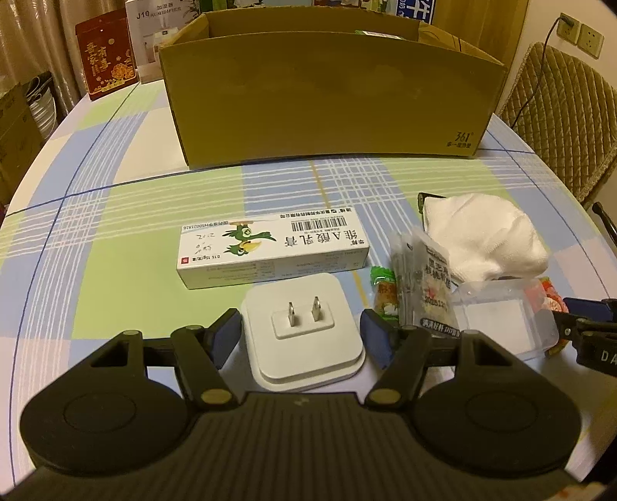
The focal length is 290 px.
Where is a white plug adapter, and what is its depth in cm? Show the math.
Location: (303, 341)
Edge pixels: (246, 344), (354, 322)
Apparent size = √((354 − 246)² + (344 − 322)²) = 110 px
Actual size ≈ 5.5 cm
Depth = focal length × actual size ÷ apparent size = 290 × 5.5 ÷ 110 = 14.5 cm
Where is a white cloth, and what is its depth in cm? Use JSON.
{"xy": [489, 239], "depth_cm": 17.5}
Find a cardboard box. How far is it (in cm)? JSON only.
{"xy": [270, 82], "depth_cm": 20.8}
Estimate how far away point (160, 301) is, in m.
0.180
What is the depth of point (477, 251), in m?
0.182
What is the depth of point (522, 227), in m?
0.162
